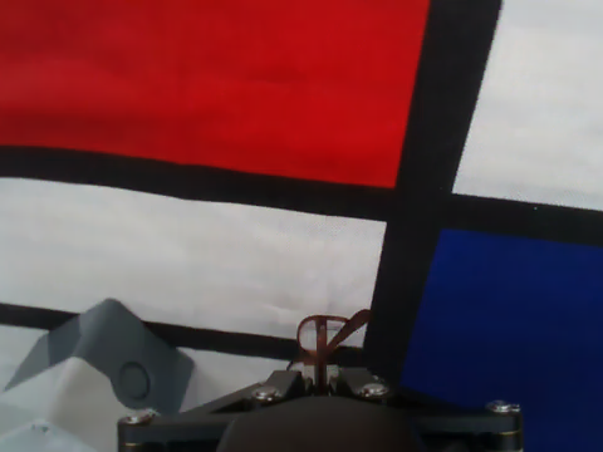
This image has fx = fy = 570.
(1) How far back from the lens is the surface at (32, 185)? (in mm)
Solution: 292
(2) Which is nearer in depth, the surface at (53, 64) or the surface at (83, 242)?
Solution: surface at (53, 64)
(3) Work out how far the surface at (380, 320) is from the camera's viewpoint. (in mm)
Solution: 322
